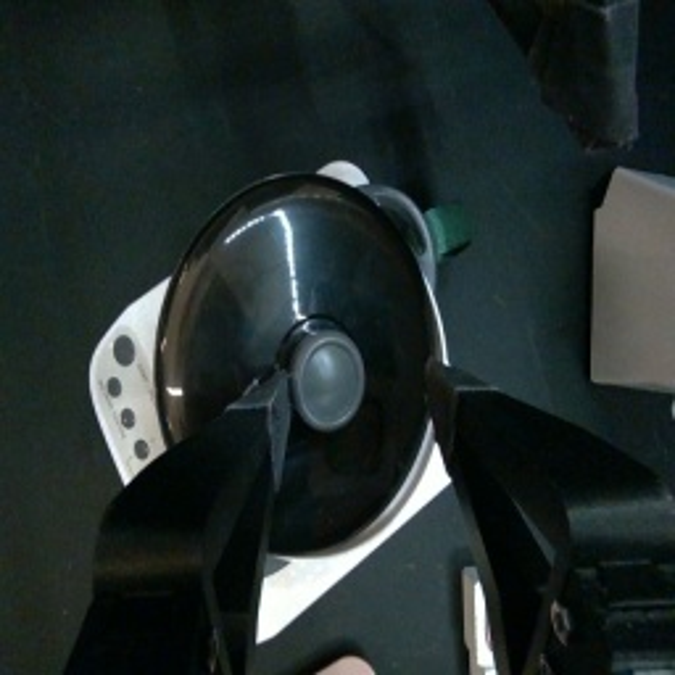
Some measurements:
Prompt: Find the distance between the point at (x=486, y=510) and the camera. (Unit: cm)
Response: The camera is 11.2 centimeters from the point at (x=486, y=510).

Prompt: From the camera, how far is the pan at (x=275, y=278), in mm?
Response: Depth: 151 millimeters.

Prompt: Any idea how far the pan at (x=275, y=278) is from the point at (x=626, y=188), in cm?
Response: I get 24.1 centimeters.

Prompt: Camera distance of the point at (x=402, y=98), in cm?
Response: Estimated at 27.0 centimeters.

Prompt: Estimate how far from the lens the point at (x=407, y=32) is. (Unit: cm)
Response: The depth is 27.4 centimeters.

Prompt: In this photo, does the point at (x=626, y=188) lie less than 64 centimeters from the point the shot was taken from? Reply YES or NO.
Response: YES

